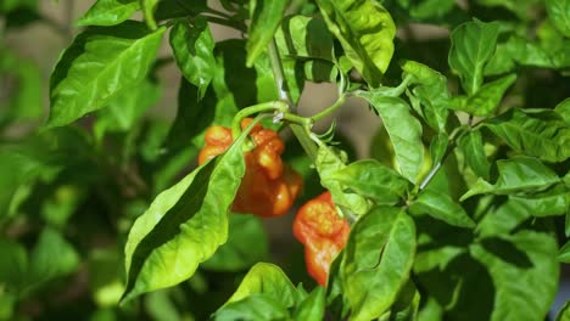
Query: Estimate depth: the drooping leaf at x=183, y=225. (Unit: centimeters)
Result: ~62.5 cm.
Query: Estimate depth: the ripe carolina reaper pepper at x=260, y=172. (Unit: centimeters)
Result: ~69.1 cm.
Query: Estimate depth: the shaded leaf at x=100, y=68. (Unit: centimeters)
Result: ~64.2 cm.
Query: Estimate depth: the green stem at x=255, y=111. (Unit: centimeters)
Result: ~62.5 cm.
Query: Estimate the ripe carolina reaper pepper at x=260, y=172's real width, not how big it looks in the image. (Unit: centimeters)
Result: ~3.7 cm.
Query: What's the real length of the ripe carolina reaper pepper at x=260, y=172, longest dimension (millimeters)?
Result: ~53 mm.
